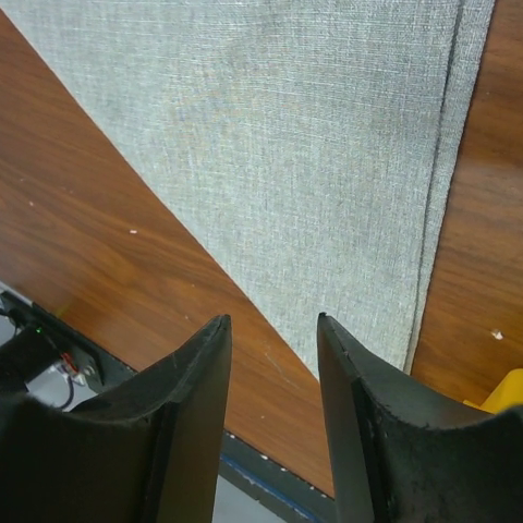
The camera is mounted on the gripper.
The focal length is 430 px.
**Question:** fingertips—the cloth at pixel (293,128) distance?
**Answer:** About 11.3 cm.

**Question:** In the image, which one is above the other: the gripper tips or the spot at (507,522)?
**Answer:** The gripper tips.

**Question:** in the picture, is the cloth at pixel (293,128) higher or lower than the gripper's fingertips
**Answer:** Higher.

